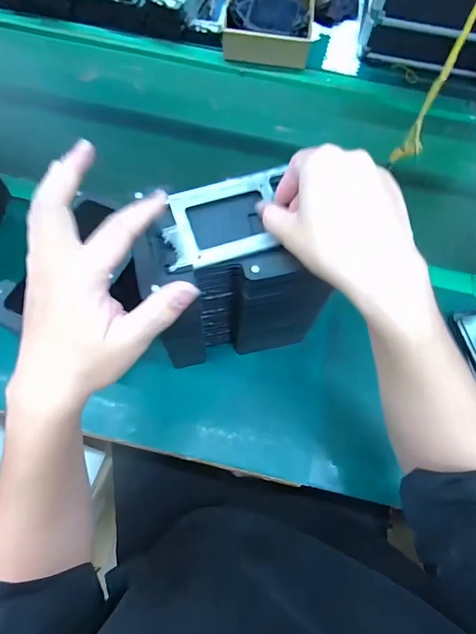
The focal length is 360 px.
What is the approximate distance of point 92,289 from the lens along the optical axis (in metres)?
0.241

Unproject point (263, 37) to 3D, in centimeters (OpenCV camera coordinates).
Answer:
(4.7, -52.2, 68.2)

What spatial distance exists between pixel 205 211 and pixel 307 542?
1.069 ft

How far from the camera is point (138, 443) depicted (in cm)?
44.6

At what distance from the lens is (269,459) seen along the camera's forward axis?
0.445 m

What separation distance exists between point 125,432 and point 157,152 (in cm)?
51.3

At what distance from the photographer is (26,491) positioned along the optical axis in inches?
10.81

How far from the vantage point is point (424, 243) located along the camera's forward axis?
0.669m

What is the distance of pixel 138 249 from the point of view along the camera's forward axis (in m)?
0.298

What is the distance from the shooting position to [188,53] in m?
0.716

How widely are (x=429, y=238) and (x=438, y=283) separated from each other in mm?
152

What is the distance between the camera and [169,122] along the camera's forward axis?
696 mm

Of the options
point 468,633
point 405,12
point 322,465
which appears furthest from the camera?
point 405,12

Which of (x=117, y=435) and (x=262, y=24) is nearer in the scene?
(x=117, y=435)

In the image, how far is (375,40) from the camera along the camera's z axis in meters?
0.695

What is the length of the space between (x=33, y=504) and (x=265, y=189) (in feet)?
1.047

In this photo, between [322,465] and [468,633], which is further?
[322,465]

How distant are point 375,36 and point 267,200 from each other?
0.606 metres

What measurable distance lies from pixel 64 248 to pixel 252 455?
1.060ft

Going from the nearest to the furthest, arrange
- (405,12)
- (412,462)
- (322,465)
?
(412,462) < (322,465) < (405,12)

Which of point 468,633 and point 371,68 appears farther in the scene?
point 371,68

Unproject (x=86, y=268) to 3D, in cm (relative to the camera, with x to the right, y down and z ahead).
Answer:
(-10.1, -3.2, 24.2)

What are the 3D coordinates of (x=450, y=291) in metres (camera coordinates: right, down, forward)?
(0.323, -0.039, 0.548)
